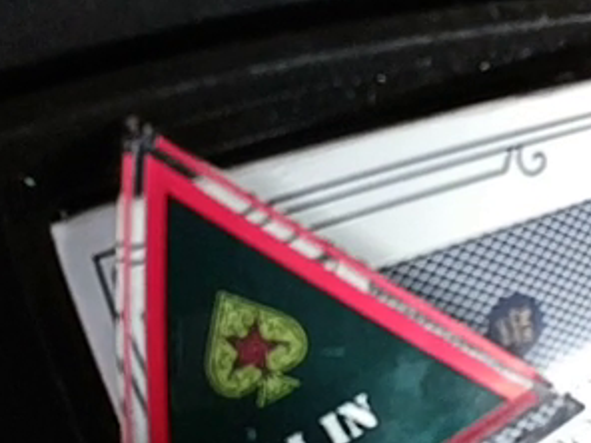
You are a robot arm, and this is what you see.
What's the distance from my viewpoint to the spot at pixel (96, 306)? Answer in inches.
The camera is 3.1 inches from the spot at pixel (96, 306).
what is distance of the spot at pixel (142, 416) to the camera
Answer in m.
Maybe 0.079 metres.
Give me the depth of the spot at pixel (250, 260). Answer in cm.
Around 7.9 centimetres.
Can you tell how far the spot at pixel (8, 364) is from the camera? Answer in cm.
The depth is 9.0 centimetres.
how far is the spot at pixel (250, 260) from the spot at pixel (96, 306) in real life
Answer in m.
Approximately 0.020 metres.
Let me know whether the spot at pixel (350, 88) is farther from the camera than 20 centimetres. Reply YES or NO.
NO
